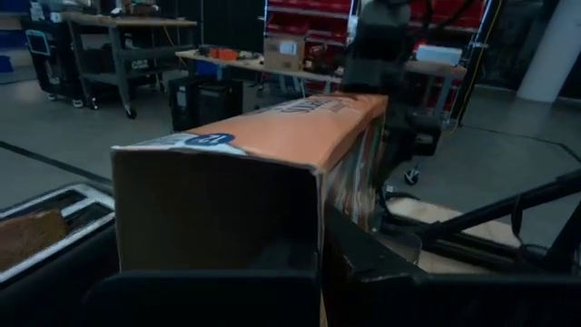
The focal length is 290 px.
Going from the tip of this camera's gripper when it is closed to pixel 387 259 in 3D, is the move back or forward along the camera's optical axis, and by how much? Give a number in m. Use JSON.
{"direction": "back", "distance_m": 0.045}

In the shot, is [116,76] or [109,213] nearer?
[109,213]

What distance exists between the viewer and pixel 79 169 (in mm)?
2240

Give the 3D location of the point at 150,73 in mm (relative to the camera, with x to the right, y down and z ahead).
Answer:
(-1678, -1099, 3454)

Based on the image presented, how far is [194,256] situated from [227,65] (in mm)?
2961

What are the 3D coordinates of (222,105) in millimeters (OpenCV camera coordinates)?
(-658, -572, 2790)

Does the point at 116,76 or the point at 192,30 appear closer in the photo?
the point at 116,76

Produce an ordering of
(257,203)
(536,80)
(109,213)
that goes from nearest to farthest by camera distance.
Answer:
1. (257,203)
2. (109,213)
3. (536,80)

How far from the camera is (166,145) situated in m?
0.089

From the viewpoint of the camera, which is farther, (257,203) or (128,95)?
(128,95)

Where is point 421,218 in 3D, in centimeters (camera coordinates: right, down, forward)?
(29.6, 12.0, 67.0)

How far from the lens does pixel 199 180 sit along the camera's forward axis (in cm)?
9.1

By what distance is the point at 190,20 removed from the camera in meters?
3.930

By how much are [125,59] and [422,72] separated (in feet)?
9.642

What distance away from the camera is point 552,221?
222.7cm

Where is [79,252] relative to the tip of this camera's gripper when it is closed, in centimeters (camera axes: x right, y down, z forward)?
(-20.9, 6.1, 16.3)

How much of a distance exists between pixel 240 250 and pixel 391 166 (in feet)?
0.887

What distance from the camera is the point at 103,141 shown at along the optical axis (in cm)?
269.0

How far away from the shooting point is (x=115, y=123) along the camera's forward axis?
306.2 centimetres

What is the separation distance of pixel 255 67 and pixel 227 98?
16.18 inches

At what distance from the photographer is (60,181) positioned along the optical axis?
6.864 ft

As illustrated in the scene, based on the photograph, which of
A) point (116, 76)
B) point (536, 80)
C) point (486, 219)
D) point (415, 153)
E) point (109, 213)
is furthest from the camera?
point (536, 80)

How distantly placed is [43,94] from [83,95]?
75.6 centimetres

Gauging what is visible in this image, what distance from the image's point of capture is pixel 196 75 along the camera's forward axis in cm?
307.9

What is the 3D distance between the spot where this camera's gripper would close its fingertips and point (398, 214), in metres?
0.580

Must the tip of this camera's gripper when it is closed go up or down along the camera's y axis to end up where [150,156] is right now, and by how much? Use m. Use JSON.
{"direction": "up", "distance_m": 0.022}

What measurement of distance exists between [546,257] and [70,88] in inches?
167.34
